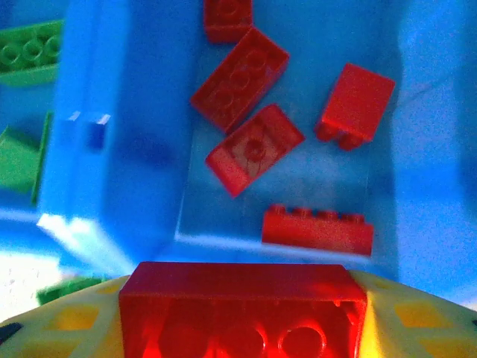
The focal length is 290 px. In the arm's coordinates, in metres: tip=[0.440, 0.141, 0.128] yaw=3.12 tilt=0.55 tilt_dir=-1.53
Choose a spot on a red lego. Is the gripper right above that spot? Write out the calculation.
Red lego: at (184, 309)
Spot straight below the gripper: (243, 290)
Error right in the image ~ -0.013 m
Error up in the image ~ 0.003 m
Image right, in the arm's axes = (cos(yaw), sin(yaw)) = (cos(3.12), sin(3.12)) = (-1.000, 0.022)
Image up, in the arm's axes = (-sin(yaw), cos(yaw)) = (-0.022, -1.000)
Move = error right * image right + error up * image up = -0.013 * (-1.000, 0.022) + 0.003 * (-0.022, -1.000) = (0.013, -0.003) m
Goal = tip + move = (0.440, 0.141) + (0.013, -0.003) = (0.453, 0.138) m
Length of the move = sqrt(0.013**2 + (-0.003)**2) = 0.013 m
Lined up (within 0.02 m)? 0.013 < 0.02, so yes
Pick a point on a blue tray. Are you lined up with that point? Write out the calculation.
Blue tray: at (131, 190)
Spot straight below the gripper: (243, 290)
Error right in the image ~ -0.048 m
Error up in the image ~ 0.034 m
Image right, in the arm's axes = (cos(yaw), sin(yaw)) = (cos(3.12), sin(3.12)) = (-1.000, 0.022)
Image up, in the arm's axes = (-sin(yaw), cos(yaw)) = (-0.022, -1.000)
Move = error right * image right + error up * image up = -0.048 * (-1.000, 0.022) + 0.034 * (-0.022, -1.000) = (0.047, -0.035) m
Goal = tip + move = (0.440, 0.141) + (0.047, -0.035) = (0.487, 0.106) m
Length of the move = sqrt(0.047**2 + (-0.035)**2) = 0.059 m
Lined up (within 0.02 m)? 0.059 >= 0.02, so no
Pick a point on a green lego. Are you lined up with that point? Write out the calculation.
Green lego: at (28, 48)
Spot straight below the gripper: (243, 290)
Error right in the image ~ -0.148 m
Error up in the image ~ 0.135 m
Image right, in the arm's axes = (cos(yaw), sin(yaw)) = (cos(3.12), sin(3.12)) = (-1.000, 0.022)
Image up, in the arm's axes = (-sin(yaw), cos(yaw)) = (-0.022, -1.000)
Move = error right * image right + error up * image up = -0.148 * (-1.000, 0.022) + 0.135 * (-0.022, -1.000) = (0.145, -0.138) m
Goal = tip + move = (0.440, 0.141) + (0.145, -0.138) = (0.585, 0.003) m
Length of the move = sqrt(0.145**2 + (-0.138)**2) = 0.200 m
Lined up (within 0.02 m)? 0.200 >= 0.02, so no
